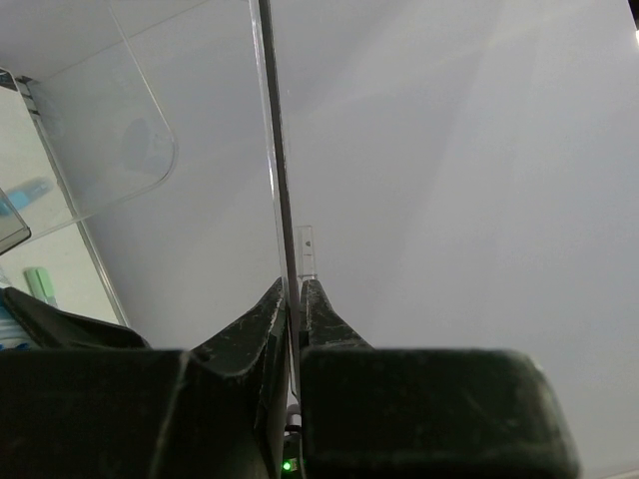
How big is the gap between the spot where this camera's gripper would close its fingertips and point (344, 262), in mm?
538

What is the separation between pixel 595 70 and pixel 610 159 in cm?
14.3

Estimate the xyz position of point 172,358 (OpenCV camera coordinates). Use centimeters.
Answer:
(-1.2, 1.0, 3.4)

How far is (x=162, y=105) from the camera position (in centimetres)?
68.7

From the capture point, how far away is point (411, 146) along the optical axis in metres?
0.654

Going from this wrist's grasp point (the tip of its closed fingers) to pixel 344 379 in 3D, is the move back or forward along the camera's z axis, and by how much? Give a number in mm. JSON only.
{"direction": "back", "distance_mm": 117}

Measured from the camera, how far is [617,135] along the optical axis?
0.624 m

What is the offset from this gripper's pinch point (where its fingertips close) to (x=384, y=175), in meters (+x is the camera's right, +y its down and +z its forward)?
(0.128, -0.132, 0.513)

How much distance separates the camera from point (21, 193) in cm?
55.2

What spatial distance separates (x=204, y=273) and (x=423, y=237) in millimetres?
395

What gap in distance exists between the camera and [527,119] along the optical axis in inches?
24.92

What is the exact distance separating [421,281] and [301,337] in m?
0.617

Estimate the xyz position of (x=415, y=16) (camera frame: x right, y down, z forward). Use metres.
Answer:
(0.169, -0.369, 0.632)

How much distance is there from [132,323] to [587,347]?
812 millimetres

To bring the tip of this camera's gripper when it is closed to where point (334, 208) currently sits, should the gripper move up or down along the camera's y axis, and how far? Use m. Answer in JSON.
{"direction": "up", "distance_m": 0.077}

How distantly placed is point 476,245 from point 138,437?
2.279 feet

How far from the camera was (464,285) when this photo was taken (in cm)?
66.9

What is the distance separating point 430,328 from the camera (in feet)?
2.241

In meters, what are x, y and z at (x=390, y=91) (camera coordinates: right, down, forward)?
(0.131, -0.252, 0.648)

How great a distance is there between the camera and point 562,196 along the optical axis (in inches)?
25.16

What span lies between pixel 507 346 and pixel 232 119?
2.030ft

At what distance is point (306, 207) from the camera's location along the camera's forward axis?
68.2 cm

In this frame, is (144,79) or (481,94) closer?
(481,94)
